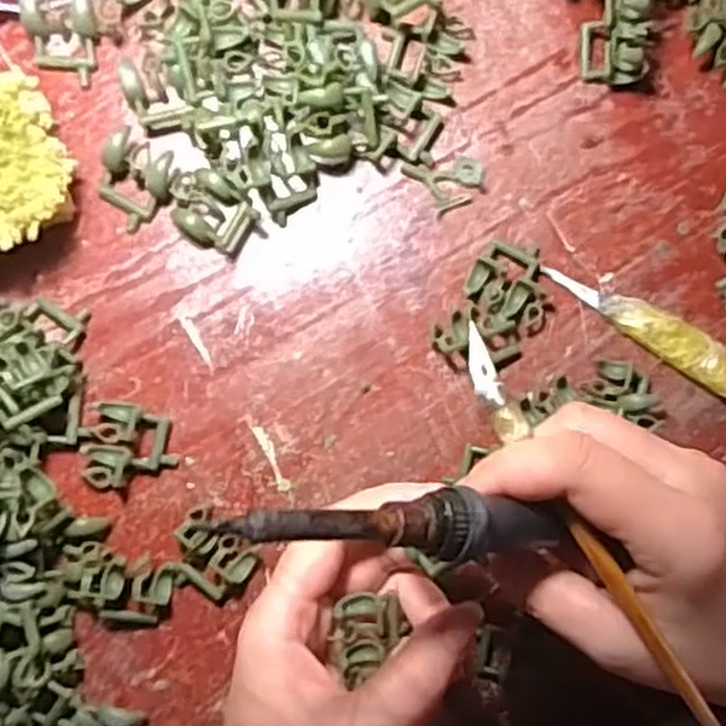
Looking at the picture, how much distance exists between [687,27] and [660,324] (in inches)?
4.89

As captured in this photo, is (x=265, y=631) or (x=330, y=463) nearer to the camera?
(x=265, y=631)

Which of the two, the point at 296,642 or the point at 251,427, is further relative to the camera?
the point at 251,427

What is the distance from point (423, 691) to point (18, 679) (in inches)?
6.52

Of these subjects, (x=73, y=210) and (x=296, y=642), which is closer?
(x=296, y=642)

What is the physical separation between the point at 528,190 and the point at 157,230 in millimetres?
154

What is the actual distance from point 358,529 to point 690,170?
0.238 meters

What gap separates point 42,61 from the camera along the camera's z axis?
36.2cm

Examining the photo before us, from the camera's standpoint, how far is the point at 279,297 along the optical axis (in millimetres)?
357

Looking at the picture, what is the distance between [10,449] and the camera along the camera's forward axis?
34.0 cm

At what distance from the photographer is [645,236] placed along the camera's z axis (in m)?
0.357

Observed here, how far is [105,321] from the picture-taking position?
359 mm

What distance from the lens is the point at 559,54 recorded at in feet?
1.188

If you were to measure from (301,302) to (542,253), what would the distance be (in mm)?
104

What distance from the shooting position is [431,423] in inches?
13.88

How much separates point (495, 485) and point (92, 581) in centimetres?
17.8

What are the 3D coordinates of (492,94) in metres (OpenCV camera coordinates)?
(0.056, -0.111, 0.362)

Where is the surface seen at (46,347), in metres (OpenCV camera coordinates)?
(-0.119, -0.004, 0.342)

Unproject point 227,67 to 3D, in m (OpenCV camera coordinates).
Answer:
(-0.051, -0.114, 0.356)

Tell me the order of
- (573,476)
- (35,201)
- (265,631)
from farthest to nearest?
1. (35,201)
2. (265,631)
3. (573,476)

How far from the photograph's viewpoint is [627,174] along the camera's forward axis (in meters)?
0.360

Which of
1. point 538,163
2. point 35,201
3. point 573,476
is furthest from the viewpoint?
point 538,163

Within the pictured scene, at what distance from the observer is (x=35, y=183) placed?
1.083ft
